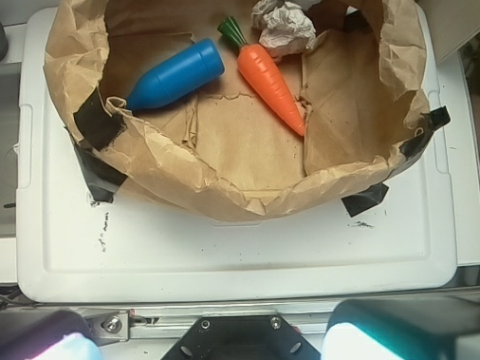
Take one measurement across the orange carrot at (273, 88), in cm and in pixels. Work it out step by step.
Physical size ≈ 12.4 cm
Endpoints: (223, 21), (305, 131)
Size in the image = sqrt((305 - 223)^2 + (131 - 21)^2) = 137 px
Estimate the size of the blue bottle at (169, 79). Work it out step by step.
Physical size ≈ 9.1 cm
Endpoints: (127, 103), (218, 54)
Size in the image = sqrt((218 - 127)^2 + (103 - 54)^2) = 103 px
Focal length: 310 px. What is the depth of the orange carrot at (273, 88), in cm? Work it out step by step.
Distance = focal length * physical size / size in the image = 310 * 12.4 / 137 = 28.1 cm
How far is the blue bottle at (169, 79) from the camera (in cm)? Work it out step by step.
Distance = focal length * physical size / size in the image = 310 * 9.1 / 103 = 27.4 cm
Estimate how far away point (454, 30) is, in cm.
25.4
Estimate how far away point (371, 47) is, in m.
0.273
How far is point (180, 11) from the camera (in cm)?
28.4
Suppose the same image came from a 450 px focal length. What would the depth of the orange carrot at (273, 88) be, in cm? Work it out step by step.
Distance = focal length * physical size / size in the image = 450 * 12.4 / 137 = 40.7 cm
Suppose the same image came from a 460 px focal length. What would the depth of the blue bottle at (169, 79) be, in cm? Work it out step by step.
Distance = focal length * physical size / size in the image = 460 * 9.1 / 103 = 40.6 cm
